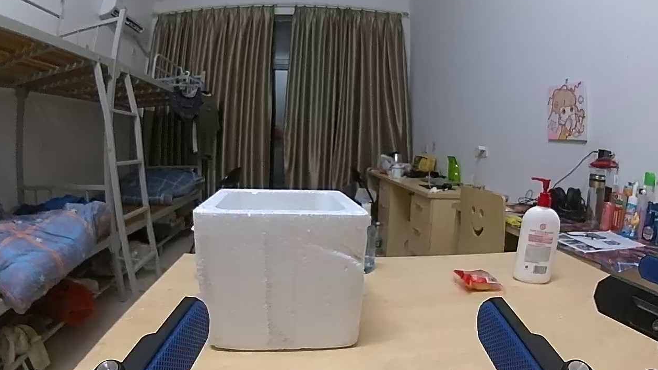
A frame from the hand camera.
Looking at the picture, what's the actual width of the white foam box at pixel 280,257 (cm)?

Something like 17.1 cm.

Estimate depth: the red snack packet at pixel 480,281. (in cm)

Estimated at 49.6 cm.

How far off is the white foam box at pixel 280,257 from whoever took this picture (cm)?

Roughly 31.1 cm.

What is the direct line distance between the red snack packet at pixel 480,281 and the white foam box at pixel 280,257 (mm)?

Around 354 mm.

